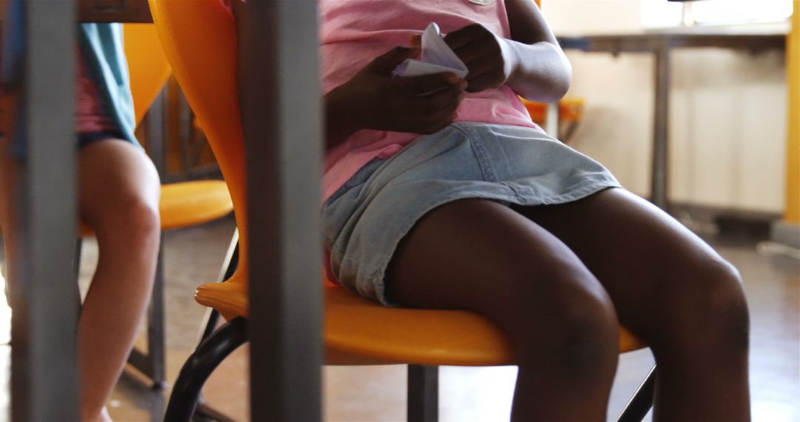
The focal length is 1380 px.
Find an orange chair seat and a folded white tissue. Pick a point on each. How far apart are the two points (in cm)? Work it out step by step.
Orange chair seat: pixel (393, 330), depth: about 112.8 cm
Folded white tissue: pixel (432, 57), depth: about 119.1 cm
Gap across the image: about 23.3 cm
Depth gap = 119.1 - 112.8 = 6.3 cm
Straight-line distance = sqrt(gap across the image^2 + depth gap^2) = sqrt(23.3^2 + 6.3^2) = 24.1 cm
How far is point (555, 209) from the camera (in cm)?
125.7
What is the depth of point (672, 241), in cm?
116.8
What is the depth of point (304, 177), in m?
0.83
